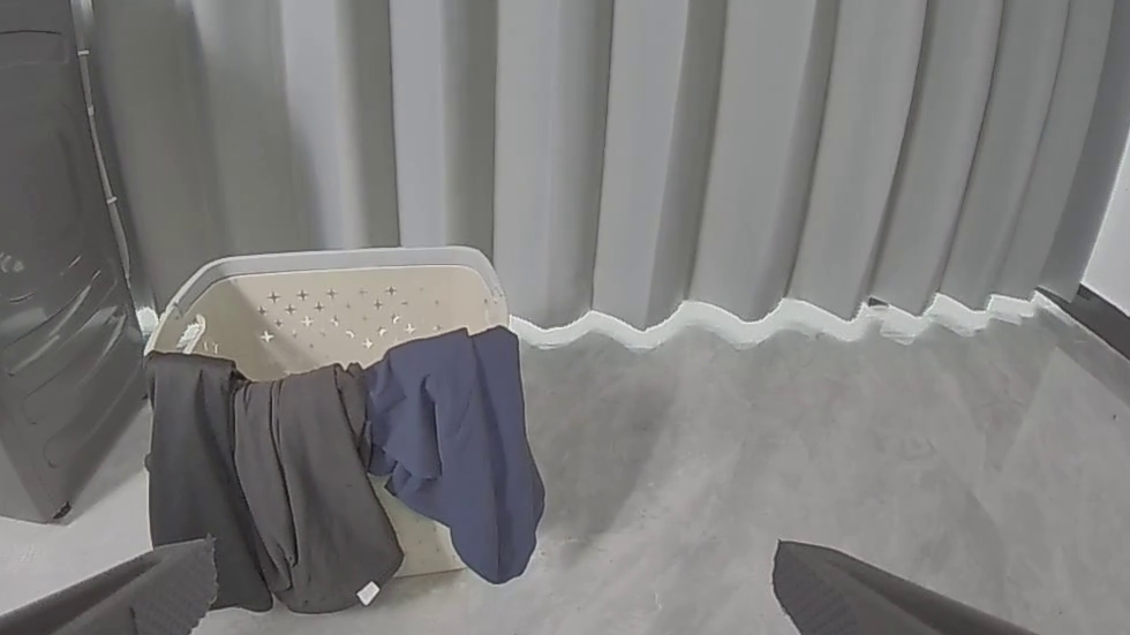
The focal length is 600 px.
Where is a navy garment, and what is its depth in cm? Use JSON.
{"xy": [445, 399], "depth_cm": 53.3}
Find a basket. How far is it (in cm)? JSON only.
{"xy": [337, 307], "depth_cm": 79.1}
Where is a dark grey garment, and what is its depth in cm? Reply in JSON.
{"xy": [299, 430], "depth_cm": 53.2}
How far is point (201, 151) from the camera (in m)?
1.024
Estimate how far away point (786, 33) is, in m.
0.945
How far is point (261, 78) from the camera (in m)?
1.017
